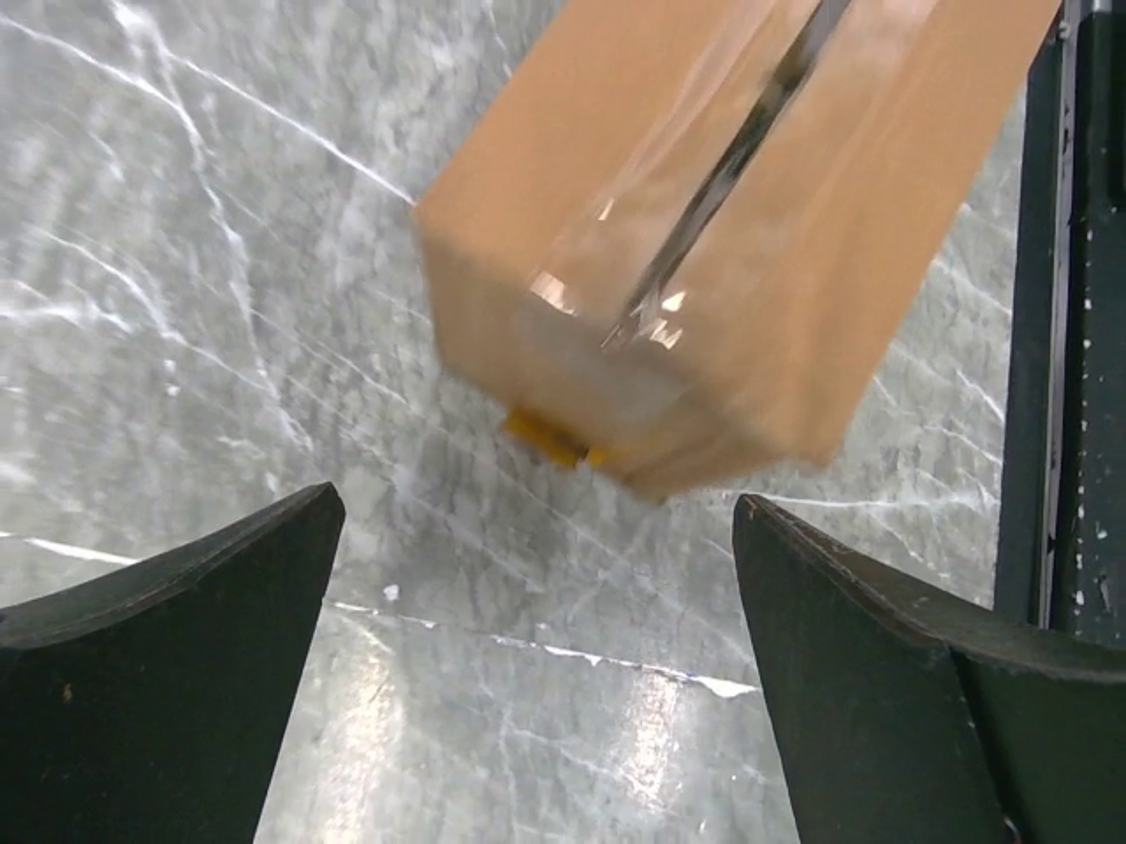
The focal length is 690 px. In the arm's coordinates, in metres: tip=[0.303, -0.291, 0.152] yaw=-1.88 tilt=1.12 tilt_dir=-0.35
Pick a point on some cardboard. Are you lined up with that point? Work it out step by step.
Cardboard: at (694, 320)
Spot straight below the gripper: (518, 547)
Gap right in the image ≈ 0.036 m
Gap up in the image ≈ 0.043 m
Image right, in the arm's axes = (cos(yaw), sin(yaw)) = (cos(-1.88), sin(-1.88)) = (-0.304, -0.953)
Image up, in the arm's axes = (-sin(yaw), cos(yaw)) = (0.953, -0.304)
Move = gap right · image right + gap up · image up = 0.036 · (-0.304, -0.953) + 0.043 · (0.953, -0.304) = (0.030, -0.047) m
Target = tip + move = (0.303, -0.291) + (0.030, -0.047) = (0.333, -0.338) m
Length of the move = √(0.030² + (-0.047)²) = 0.056 m
Lined up (within 0.02 m)? 0.056 ≥ 0.02, so no
